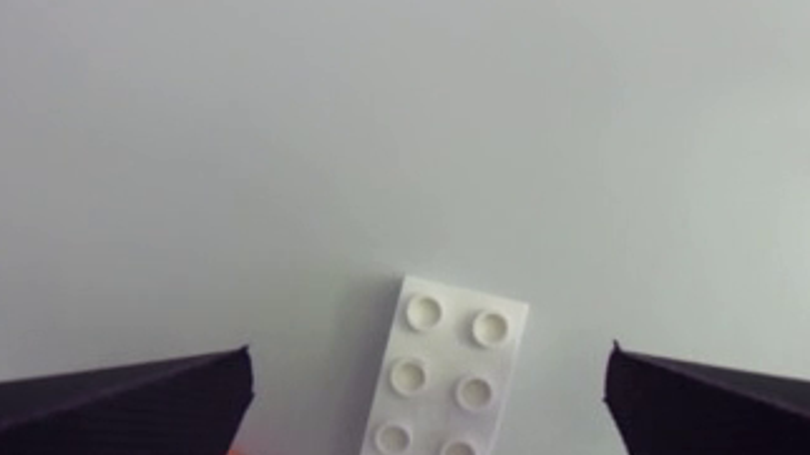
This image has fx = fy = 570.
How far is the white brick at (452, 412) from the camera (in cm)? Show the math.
Real span ~ 3.4 cm
Edge pixels: (372, 392), (499, 424)
Span in the image = sqrt((499 - 372)**2 + (424 - 392)**2) = 131 px
Depth = focal length * real span / span in the image = 570 * 3.4 / 131 = 14.8 cm
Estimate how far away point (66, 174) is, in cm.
17.4
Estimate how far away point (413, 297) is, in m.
0.145
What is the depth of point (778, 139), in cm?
15.3
